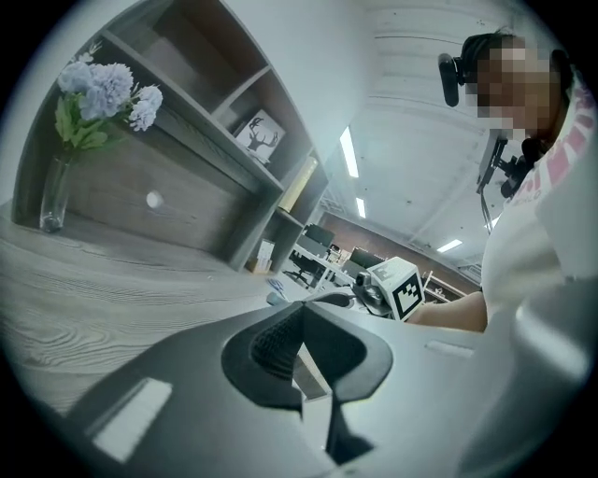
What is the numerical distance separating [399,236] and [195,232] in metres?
5.643

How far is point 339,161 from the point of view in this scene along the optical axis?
2.932 metres

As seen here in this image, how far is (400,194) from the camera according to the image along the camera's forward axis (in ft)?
9.051

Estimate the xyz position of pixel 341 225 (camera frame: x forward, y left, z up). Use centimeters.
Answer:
(551.9, -165.8, 38.8)

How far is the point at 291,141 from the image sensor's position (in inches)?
20.07

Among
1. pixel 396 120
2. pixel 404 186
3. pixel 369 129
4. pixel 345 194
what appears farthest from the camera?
pixel 345 194

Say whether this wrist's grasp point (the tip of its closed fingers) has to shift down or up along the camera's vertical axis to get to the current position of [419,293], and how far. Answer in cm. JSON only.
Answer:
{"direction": "down", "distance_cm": 3.3}

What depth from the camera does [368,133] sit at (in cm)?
184.2

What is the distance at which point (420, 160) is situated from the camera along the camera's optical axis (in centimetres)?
166.0

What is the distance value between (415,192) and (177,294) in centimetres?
355.2

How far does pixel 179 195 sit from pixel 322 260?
2.488m

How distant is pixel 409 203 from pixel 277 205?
11.706 feet

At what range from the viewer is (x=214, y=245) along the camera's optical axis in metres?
0.495

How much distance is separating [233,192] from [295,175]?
234mm

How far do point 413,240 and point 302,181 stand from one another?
537.8 cm

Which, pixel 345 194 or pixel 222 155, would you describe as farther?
pixel 345 194

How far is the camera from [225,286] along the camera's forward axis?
1.162ft

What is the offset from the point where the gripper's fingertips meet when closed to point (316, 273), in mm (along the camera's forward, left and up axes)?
(2939, -350, -788)

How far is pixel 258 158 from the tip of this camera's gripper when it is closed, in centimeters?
35.8

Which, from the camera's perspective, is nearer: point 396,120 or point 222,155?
point 222,155

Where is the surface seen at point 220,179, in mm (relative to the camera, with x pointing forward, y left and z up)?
(409, 262, 182)

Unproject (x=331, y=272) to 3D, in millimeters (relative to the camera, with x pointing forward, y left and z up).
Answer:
(3022, -687, -820)

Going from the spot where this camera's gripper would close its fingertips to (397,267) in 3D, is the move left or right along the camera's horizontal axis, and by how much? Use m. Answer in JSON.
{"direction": "right", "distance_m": 0.145}

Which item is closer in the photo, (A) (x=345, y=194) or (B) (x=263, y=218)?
(B) (x=263, y=218)

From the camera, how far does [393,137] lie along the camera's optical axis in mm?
1635

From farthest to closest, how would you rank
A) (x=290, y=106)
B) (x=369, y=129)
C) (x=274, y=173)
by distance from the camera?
(x=369, y=129)
(x=274, y=173)
(x=290, y=106)

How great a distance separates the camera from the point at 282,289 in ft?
1.793
